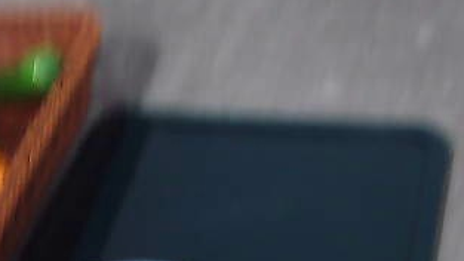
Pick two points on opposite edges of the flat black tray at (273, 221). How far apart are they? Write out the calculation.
Actual size: about 26.4 cm
Opposite edges: (54, 199), (439, 233)
Size in pixels = sqrt((439 - 54)^2 + (233 - 199)^2) = 386 px
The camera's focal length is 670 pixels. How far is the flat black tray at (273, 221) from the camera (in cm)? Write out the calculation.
Distance from the camera = focal length * actual size / size in pixels = 670 * 26.4 / 386 = 45.8 cm
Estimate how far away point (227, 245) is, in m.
0.425
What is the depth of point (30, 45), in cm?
51.7
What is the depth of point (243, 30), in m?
0.553
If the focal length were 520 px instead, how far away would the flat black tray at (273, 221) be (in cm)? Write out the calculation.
Distance from the camera = focal length * actual size / size in pixels = 520 * 26.4 / 386 = 35.6 cm
